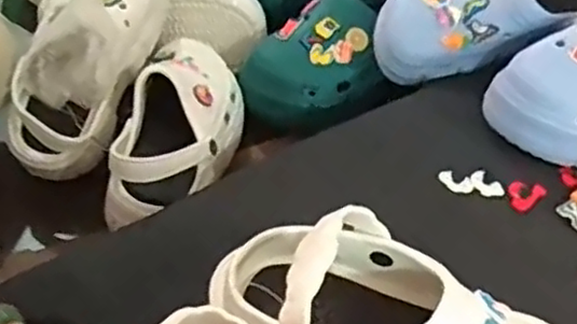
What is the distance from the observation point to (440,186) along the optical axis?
2.025ft

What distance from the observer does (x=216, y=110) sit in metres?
0.689

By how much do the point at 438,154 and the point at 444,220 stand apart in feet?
0.214

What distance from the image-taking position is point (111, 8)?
0.647 metres

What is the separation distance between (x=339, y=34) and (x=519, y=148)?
8.92 inches

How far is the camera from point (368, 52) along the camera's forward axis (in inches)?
30.72

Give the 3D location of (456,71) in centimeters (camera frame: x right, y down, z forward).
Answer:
(16.9, -9.2, 74.4)

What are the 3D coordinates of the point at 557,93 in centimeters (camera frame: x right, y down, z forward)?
(22.4, -5.8, 62.0)

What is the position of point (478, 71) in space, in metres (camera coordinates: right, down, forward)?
(0.189, -0.091, 0.738)

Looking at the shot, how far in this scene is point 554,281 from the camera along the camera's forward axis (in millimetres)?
564

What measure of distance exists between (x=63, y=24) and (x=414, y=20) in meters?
0.335

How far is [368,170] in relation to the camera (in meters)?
0.616

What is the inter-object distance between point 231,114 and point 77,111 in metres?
0.152

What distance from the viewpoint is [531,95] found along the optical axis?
630 mm

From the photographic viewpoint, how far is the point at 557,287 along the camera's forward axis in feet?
1.834

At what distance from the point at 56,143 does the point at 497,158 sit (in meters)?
0.393

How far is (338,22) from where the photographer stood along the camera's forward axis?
2.520ft
